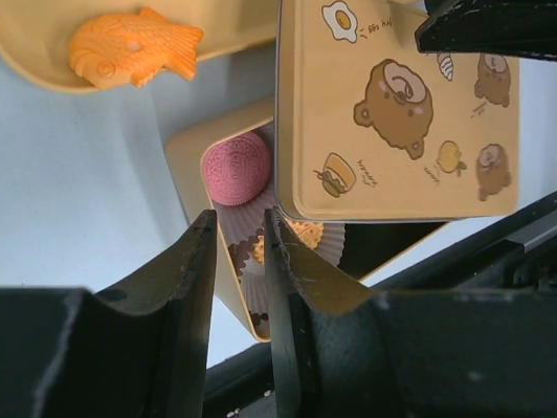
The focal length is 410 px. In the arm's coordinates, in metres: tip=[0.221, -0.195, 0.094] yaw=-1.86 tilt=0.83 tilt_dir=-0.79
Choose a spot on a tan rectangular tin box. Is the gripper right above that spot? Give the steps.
Tan rectangular tin box: pixel (185, 168)
Where the gripper would land: (189, 191)
Offset right in the picture ≈ 0.001 m
Offset up in the picture ≈ 0.010 m
Picture right, in the arm's axes = (cos(yaw), sin(yaw)) = (cos(-1.86), sin(-1.86)) = (-0.285, -0.958)
Picture up, in the arm's axes = (-sin(yaw), cos(yaw)) = (0.958, -0.285)
Move = offset right × picture right + offset up × picture up = 0.001 × (-0.285, -0.958) + 0.010 × (0.958, -0.285) = (0.009, -0.004) m
Goal = tip + move = (0.221, -0.195) + (0.009, -0.004) = (0.230, -0.199) m
Length of the move = √(0.009² + (-0.004)²) = 0.010 m
Lined up (within 0.02 m)? 0.010 < 0.02, so yes
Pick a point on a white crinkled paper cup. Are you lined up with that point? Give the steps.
White crinkled paper cup: pixel (250, 223)
Where the gripper would land: (189, 191)
Offset right in the picture ≈ 0.041 m
Offset up in the picture ≈ -0.026 m
Picture right, in the arm's axes = (cos(yaw), sin(yaw)) = (cos(-1.86), sin(-1.86)) = (-0.285, -0.958)
Picture up, in the arm's axes = (-sin(yaw), cos(yaw)) = (0.958, -0.285)
Move = offset right × picture right + offset up × picture up = 0.041 × (-0.285, -0.958) + (-0.026) × (0.958, -0.285) = (-0.037, -0.032) m
Goal = tip + move = (0.221, -0.195) + (-0.037, -0.032) = (0.184, -0.227) m
Length of the move = √((-0.037)² + (-0.032)²) = 0.049 m
Lined up (within 0.02 m)? 0.049 ≥ 0.02, so no
